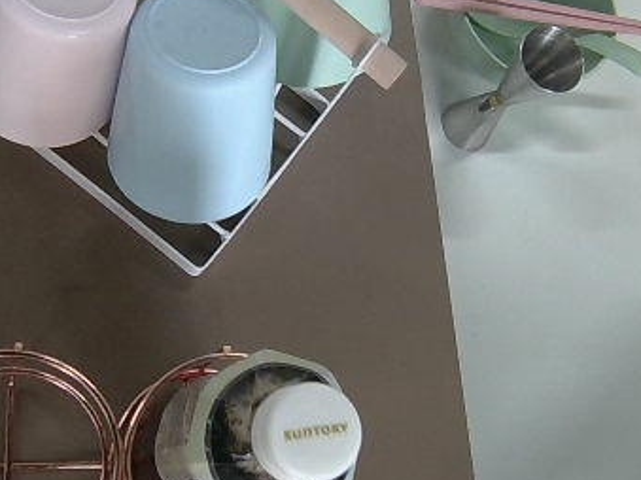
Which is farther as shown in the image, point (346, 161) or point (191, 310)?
point (346, 161)

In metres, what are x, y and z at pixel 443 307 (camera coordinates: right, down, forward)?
(0.072, 0.040, 0.523)

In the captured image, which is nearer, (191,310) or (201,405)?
(201,405)

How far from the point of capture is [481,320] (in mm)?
645

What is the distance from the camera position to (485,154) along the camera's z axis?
2.241 feet

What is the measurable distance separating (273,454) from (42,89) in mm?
172

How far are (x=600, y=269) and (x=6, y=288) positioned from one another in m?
0.450

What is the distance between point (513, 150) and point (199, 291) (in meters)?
0.318

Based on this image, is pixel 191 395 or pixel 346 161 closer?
pixel 191 395

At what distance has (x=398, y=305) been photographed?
1.686 ft

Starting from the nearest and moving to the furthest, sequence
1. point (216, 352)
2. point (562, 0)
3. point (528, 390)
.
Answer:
point (216, 352) → point (528, 390) → point (562, 0)

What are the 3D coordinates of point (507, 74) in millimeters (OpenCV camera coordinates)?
(125, -111, 606)

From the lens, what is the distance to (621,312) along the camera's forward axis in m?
0.687

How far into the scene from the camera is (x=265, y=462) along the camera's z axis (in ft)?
1.064

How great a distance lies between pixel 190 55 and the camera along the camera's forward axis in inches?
13.16

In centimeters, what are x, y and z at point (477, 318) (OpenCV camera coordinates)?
(11.4, 5.7, 64.5)

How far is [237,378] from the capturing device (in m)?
0.353

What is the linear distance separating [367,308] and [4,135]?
0.225 meters

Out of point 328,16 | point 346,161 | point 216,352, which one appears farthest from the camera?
point 346,161

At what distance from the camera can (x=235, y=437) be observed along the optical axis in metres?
0.339

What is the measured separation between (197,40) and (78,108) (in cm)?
6.8

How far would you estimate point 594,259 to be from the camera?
69.1 cm

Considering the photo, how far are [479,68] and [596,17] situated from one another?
9.1 centimetres
